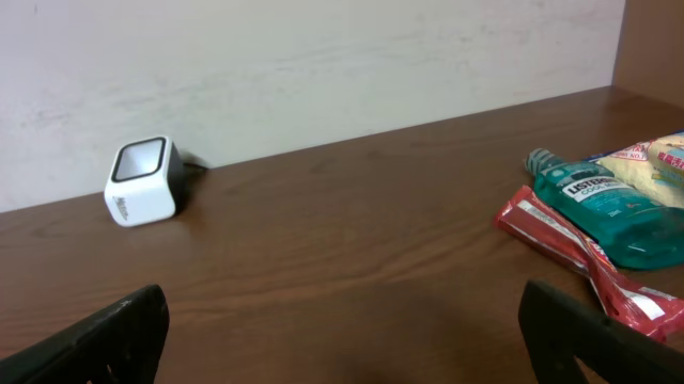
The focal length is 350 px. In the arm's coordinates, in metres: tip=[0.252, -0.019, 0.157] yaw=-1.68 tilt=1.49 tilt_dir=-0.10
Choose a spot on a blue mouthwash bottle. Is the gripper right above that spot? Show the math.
Blue mouthwash bottle: pixel (635, 227)
Going straight down, the gripper lands: below the image
Error right in the image ≈ 0.209 m
Error up in the image ≈ 0.154 m
Image right, in the arm's axes = (cos(yaw), sin(yaw)) = (cos(-1.68), sin(-1.68)) = (-0.109, -0.994)
Image up, in the arm's axes = (-sin(yaw), cos(yaw)) = (0.994, -0.109)
Move = error right × image right + error up × image up = 0.209 × (-0.109, -0.994) + 0.154 × (0.994, -0.109) = (0.130, -0.225) m
Target = tip + move = (0.252, -0.019) + (0.130, -0.225) = (0.382, -0.244) m
Distance to move = √(0.130² + (-0.225)²) = 0.260 m
Lined up (within 0.02 m)? 0.260 ≥ 0.02, so no
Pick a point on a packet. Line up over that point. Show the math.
Packet: pixel (644, 308)
Going straight down, the gripper lands: below the image
Error right in the image ≈ 0.170 m
Error up in the image ≈ 0.088 m
Image right, in the arm's axes = (cos(yaw), sin(yaw)) = (cos(-1.68), sin(-1.68)) = (-0.109, -0.994)
Image up, in the arm's axes = (-sin(yaw), cos(yaw)) = (0.994, -0.109)
Move = error right × image right + error up × image up = 0.170 × (-0.109, -0.994) + 0.088 × (0.994, -0.109) = (0.069, -0.179) m
Target = tip + move = (0.252, -0.019) + (0.069, -0.179) = (0.321, -0.198) m
Distance to move = √(0.069² + (-0.179)²) = 0.192 m
Already lined up (within 0.02 m)? 0.192 ≥ 0.02, so no
